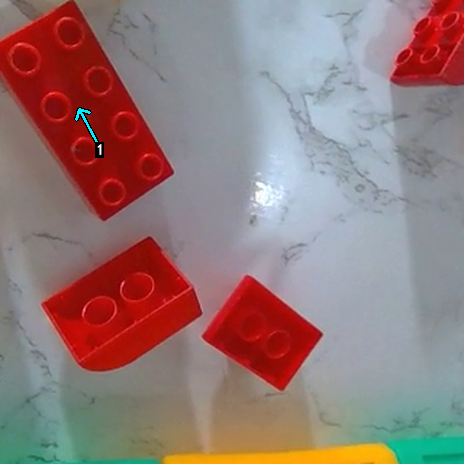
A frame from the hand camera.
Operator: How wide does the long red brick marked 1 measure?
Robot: approx. 3.1cm
